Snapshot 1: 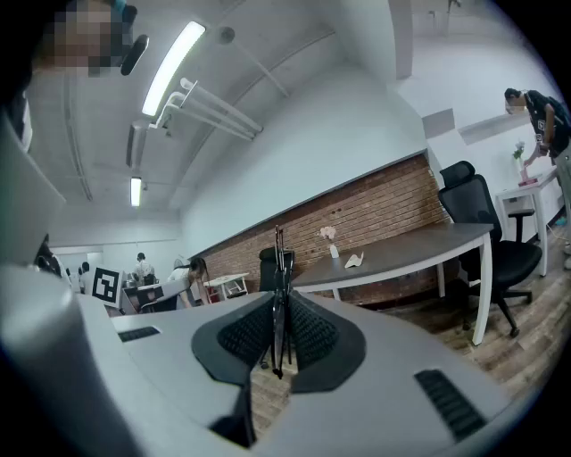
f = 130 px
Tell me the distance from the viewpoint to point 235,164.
It's 220 centimetres away.
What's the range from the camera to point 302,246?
About 167 centimetres.
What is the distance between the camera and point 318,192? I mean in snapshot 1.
It's roughly 141 centimetres from the lens.
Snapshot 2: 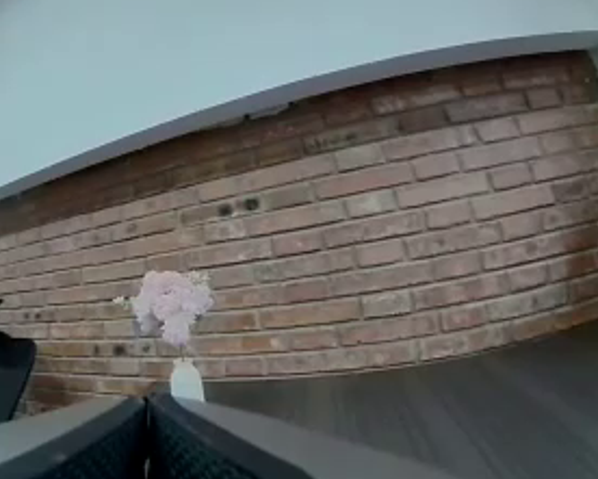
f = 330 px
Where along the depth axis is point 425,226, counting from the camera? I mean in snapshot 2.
Approximately 83 centimetres.
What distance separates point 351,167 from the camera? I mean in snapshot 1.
About 121 centimetres from the camera.
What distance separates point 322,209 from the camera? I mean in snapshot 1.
153 centimetres.
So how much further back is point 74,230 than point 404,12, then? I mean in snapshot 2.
Approximately 15 centimetres.
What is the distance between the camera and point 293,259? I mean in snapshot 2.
It's 84 centimetres away.
